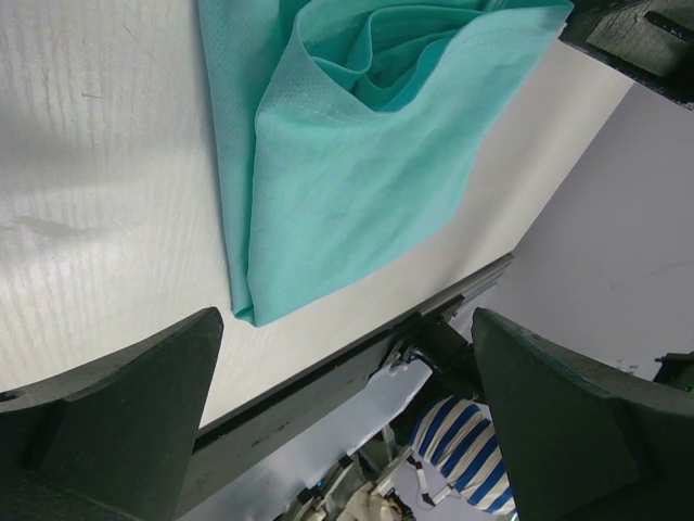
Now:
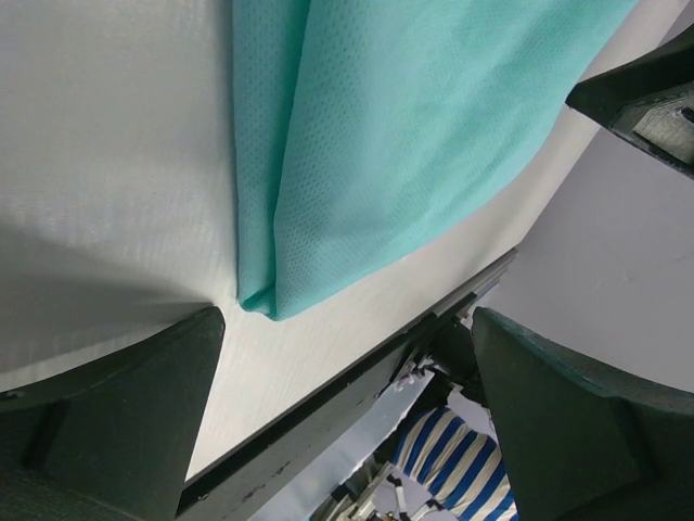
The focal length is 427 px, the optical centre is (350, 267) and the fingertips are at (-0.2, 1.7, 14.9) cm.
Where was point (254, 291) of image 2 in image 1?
[242, 307]
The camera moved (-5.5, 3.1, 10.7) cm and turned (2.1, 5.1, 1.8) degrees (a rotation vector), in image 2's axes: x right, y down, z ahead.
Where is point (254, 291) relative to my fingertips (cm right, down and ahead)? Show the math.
Match in image 1: (242, 307)
Lens distortion: small
Without the rotation = (242, 307) rotated by (-2.1, -5.1, -1.8) degrees = (202, 328)
Shift in x = 202 − 254 = -52 px
Pixels from centre = 202 − 350 = -148 px
Depth = (focal length × move right − pixels from centre × move ahead) / shift = (427 × (-5.5) − (-148) × 10.7) / (-52) = (-2348.5 − (-1583.6)) / (-52) = -764.9 / (-52) = 14.7 cm
Right of the camera = (x − centre x) × depth / focal length = (254 − 350) × 14.7 / 427 = -3.3 cm
Down from the camera = (y − centre y) × depth / focal length = (291 − 267) × 14.7 / 427 = 0.8 cm
Offset = (right, down, depth) − fingertips = (-3.3, 0.8, 14.7) − (-0.2, 1.7, 14.9) = (-3.1, -0.9, -0.2) cm
Would closing now pinch that exact spot? maybe
